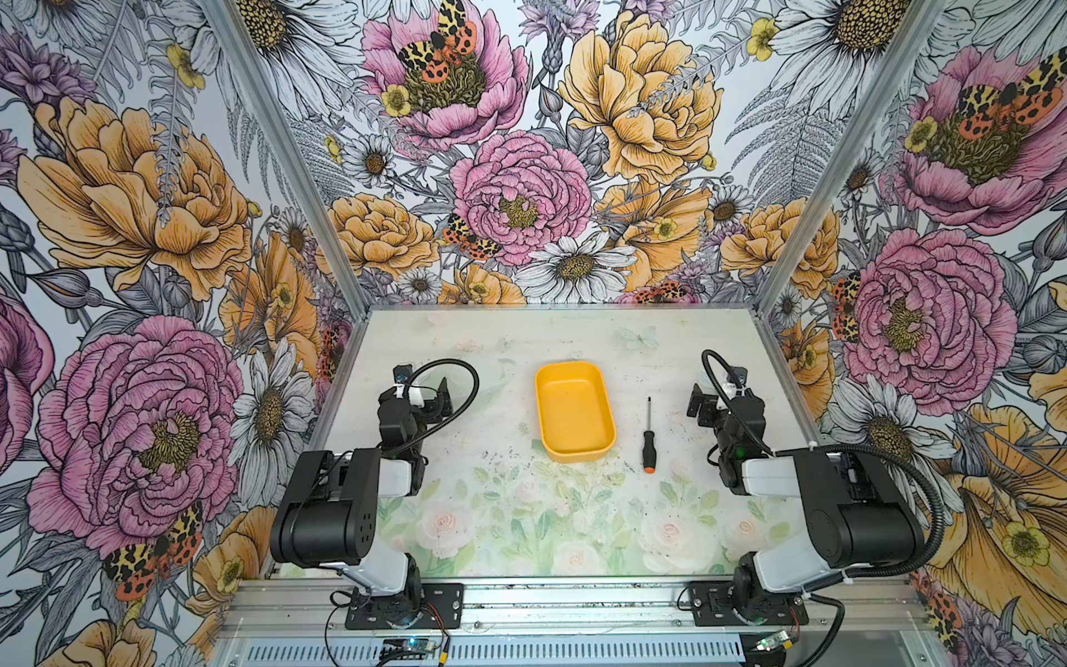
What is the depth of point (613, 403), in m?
1.02
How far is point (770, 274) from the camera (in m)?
1.20
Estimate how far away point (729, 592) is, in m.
0.76
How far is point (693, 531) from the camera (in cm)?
83.9
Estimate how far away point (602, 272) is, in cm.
118.9
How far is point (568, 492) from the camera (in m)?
0.89
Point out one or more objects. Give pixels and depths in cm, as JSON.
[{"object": "aluminium front rail", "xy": [884, 603], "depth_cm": 77.2}]
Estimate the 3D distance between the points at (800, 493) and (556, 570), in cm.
45.8
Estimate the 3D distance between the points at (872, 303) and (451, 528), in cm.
97.4
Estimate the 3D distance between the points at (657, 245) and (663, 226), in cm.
5.6
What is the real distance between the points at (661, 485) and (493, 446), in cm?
37.6
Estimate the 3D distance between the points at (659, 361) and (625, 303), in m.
0.24
